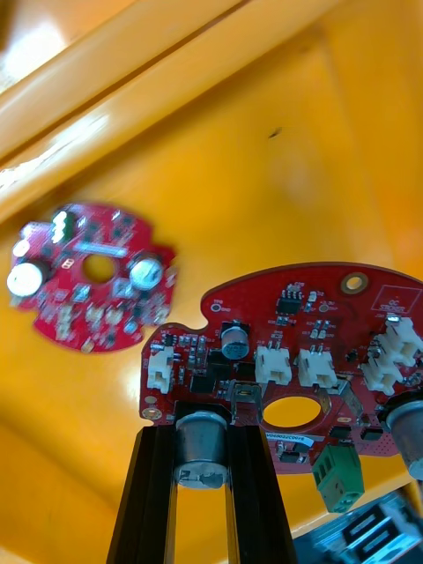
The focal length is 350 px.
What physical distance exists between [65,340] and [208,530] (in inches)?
8.25

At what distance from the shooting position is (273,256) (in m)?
0.22

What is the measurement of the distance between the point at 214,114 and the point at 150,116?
0.07 m

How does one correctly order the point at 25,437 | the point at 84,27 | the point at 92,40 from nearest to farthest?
the point at 92,40 → the point at 84,27 → the point at 25,437

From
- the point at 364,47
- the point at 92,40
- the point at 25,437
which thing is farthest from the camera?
the point at 25,437

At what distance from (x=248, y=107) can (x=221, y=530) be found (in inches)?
12.44

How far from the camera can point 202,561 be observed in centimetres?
26.9

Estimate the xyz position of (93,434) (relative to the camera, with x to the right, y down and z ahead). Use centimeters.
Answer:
(-8.5, 12.6, 26.9)

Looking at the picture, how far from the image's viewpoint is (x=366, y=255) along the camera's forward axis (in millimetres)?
234

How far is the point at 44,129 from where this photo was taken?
4.53 inches

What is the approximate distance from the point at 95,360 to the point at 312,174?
0.18m

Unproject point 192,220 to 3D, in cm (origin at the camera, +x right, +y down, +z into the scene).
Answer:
(-0.6, -3.1, 20.4)

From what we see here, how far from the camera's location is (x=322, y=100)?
18.7 centimetres

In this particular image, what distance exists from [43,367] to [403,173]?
261 millimetres

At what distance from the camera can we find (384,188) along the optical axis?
0.21 m

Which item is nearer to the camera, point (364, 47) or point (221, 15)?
point (221, 15)

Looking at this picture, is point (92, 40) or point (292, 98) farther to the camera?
point (292, 98)

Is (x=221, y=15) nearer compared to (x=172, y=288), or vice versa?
(x=221, y=15)

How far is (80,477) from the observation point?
288 mm

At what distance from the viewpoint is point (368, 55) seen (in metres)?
0.18

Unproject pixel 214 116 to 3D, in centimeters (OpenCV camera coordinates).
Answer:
(0.6, -8.2, 18.1)

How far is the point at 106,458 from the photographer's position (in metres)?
0.28

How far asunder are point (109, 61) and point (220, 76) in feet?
0.12
